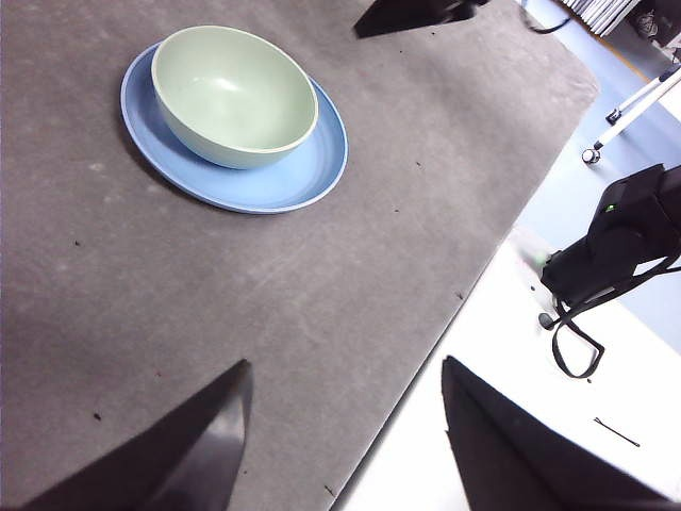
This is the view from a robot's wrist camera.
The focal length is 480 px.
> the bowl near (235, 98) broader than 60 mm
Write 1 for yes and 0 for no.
1
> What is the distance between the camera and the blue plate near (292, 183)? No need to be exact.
45 cm
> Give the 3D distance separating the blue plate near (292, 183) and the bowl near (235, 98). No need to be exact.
10 cm
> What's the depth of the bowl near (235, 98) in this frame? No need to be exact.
47 cm
